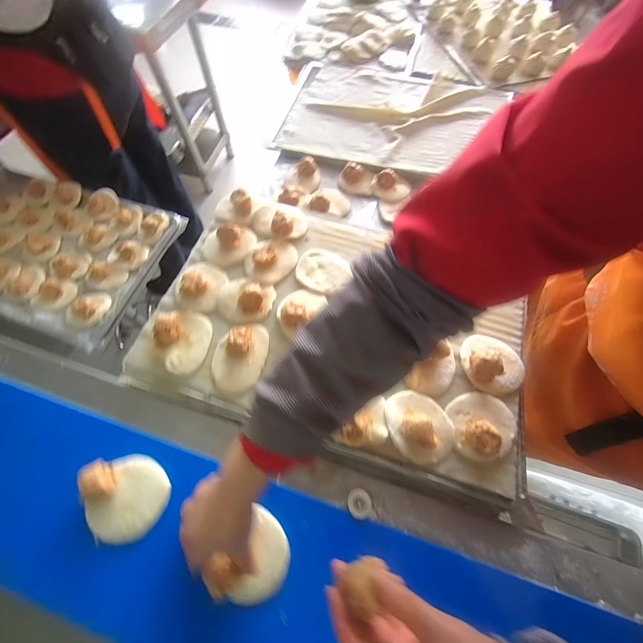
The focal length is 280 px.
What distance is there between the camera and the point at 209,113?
161.8 centimetres

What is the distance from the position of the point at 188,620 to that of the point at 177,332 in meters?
0.371

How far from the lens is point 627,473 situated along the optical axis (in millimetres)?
397

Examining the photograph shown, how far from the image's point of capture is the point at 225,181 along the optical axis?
5.825ft

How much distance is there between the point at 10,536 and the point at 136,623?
23.5cm

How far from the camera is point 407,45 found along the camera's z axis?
3.011ft

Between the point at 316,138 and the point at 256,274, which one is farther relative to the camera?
the point at 316,138

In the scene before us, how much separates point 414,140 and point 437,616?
0.862 metres

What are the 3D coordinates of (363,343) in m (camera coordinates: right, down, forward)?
(0.035, 0.018, 0.231)

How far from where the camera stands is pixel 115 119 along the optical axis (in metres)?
0.778

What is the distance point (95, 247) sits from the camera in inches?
28.67

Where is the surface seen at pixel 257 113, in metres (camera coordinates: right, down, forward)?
(-0.421, -1.377, 1.867)

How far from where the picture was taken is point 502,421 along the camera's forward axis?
0.404 metres

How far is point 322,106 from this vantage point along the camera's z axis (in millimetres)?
777

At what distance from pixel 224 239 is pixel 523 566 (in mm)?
648

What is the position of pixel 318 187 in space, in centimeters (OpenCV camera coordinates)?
(-0.6, -31.8, 66.9)

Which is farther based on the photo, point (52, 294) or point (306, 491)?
point (52, 294)

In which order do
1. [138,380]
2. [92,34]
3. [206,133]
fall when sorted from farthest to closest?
[206,133] > [92,34] > [138,380]

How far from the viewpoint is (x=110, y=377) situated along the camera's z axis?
1.453ft

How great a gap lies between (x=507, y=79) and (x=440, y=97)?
8.83 inches

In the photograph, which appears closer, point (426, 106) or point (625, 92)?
point (625, 92)

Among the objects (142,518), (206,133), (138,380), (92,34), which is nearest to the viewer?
(142,518)

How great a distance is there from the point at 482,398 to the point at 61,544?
2.101 ft
